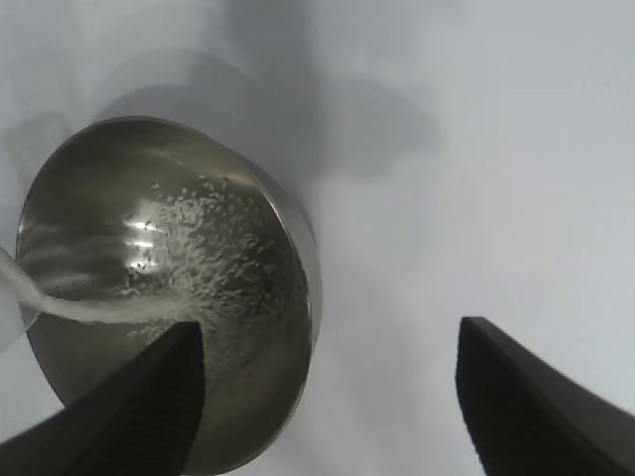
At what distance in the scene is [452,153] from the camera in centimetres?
30.4

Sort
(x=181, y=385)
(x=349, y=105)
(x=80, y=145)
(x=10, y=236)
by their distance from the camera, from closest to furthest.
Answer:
(x=181, y=385)
(x=80, y=145)
(x=349, y=105)
(x=10, y=236)

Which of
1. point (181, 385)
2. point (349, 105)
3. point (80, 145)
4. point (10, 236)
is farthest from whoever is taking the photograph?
point (10, 236)

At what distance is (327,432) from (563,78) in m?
0.262

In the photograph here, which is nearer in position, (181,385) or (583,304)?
(181,385)

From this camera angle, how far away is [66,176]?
282mm

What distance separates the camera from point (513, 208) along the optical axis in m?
0.296

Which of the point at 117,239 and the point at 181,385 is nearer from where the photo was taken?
the point at 181,385

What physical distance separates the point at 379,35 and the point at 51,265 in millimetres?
239

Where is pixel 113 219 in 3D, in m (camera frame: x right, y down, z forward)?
(-0.131, -0.005, 0.325)

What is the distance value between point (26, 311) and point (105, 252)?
0.187 ft

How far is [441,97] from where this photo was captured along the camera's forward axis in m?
0.303

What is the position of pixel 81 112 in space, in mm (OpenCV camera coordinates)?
(-177, -85, 380)

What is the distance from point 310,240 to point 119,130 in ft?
0.398

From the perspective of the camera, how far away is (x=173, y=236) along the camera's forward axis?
13.59 inches

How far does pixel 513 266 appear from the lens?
0.299 m

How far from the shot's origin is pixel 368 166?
319 mm

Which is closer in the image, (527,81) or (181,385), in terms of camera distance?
(181,385)

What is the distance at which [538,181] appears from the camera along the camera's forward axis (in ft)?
0.956

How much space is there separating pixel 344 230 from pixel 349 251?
14mm

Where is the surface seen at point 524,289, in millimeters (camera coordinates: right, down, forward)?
(118, 36, 298)

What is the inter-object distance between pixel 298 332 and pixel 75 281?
0.140 metres

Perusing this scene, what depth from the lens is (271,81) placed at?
0.333 meters
